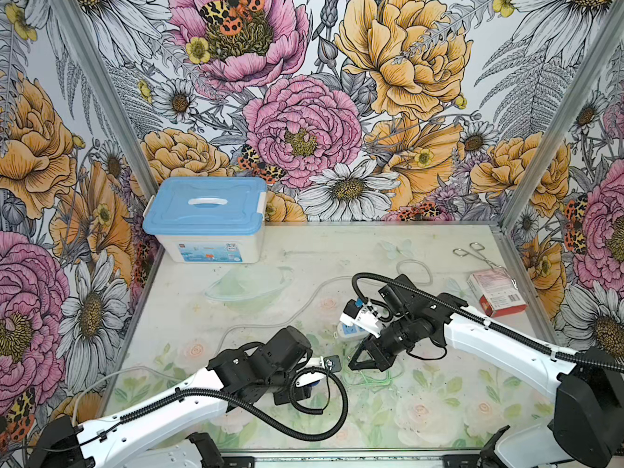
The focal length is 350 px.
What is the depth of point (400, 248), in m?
1.175
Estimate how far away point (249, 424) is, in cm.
82.5
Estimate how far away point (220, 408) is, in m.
0.520
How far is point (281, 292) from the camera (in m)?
1.065
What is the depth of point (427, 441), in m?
0.802
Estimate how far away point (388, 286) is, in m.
0.689
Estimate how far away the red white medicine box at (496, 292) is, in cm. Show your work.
Physical size ~ 13.9 cm
Opposite edges: (486, 271), (507, 314)
Size in the image = sqrt((507 - 486)**2 + (314 - 271)**2) = 48 px
Distance = focal length * physical size / size in the image = 350 * 13.9 / 48 = 101.4 cm
